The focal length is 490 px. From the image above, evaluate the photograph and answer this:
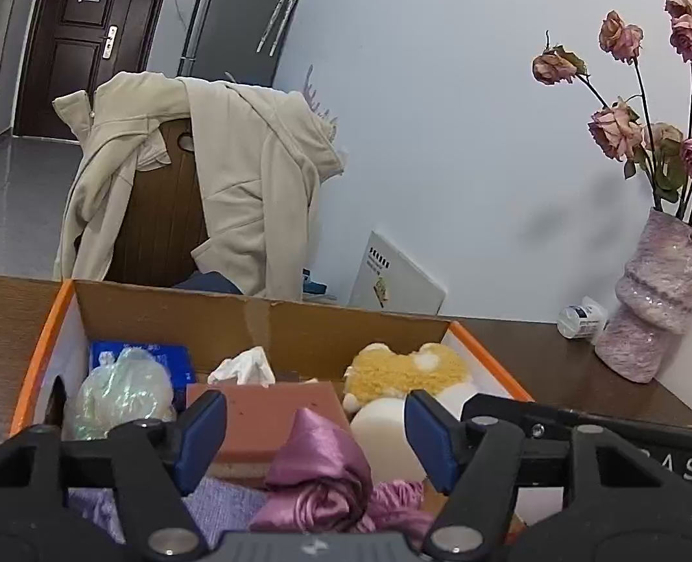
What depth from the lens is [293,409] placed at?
11.63 inches

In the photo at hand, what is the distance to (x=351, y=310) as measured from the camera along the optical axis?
0.395 metres

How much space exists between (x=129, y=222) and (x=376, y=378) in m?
0.705

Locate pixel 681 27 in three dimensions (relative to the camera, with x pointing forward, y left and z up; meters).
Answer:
(0.395, -0.386, 0.285)

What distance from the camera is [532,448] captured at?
9.2 cm

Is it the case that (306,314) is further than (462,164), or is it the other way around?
(462,164)

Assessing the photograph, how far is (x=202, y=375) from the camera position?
357 mm

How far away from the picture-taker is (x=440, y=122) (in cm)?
126.4

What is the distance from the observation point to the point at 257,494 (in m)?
0.228

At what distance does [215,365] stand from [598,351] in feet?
1.859

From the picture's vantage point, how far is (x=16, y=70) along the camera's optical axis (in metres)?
3.219

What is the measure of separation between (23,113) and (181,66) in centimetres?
215.2

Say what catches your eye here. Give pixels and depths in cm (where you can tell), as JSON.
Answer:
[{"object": "lilac cloth", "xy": [222, 506], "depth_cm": 21.0}, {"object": "brick-pink sponge block", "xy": [277, 415], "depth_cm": 28.6}, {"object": "blue packet", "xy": [161, 352]}, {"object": "white tissue", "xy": [244, 367], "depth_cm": 33.2}, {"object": "beige jacket", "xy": [241, 185], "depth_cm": 93.9}, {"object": "shiny crinkled bag", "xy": [124, 389], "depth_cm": 23.7}]

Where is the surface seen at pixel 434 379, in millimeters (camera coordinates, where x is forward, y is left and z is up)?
(362, -68, -75)

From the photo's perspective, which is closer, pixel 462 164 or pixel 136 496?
pixel 136 496

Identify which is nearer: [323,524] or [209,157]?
[323,524]

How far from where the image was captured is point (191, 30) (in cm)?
244.3

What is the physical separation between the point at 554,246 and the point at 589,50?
1.355 feet
